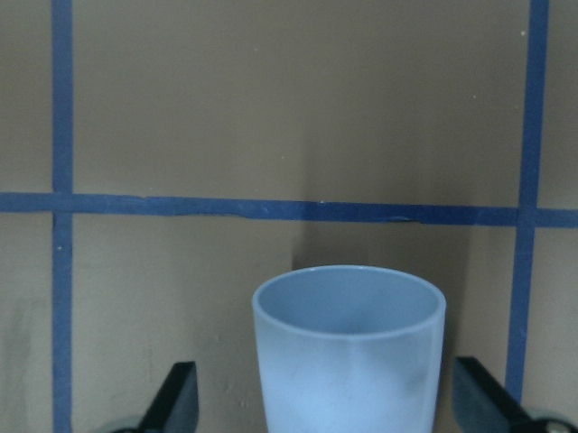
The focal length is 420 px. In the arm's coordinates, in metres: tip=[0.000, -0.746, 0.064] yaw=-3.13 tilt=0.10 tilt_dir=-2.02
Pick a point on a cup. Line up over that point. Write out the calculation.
Cup: pixel (331, 370)
Where the gripper would land: (322, 368)
Offset right in the image: about 0.002 m
Offset up in the image: about 0.004 m
Image right, in the arm's axes = (cos(yaw), sin(yaw)) = (cos(-3.13), sin(-3.13)) = (-1.000, -0.012)
Image up, in the arm's axes = (-sin(yaw), cos(yaw)) = (0.012, -1.000)
Move = offset right * image right + offset up * image up = 0.002 * (-1.000, -0.012) + 0.004 * (0.012, -1.000) = (-0.002, -0.004) m
New position = tip + move = (0.000, -0.746) + (-0.002, -0.004) = (-0.002, -0.750) m
Distance to move = sqrt((-0.002)^2 + (-0.004)^2) = 0.004 m
Lined up already (within 0.02 m)? 0.004 < 0.02, so yes
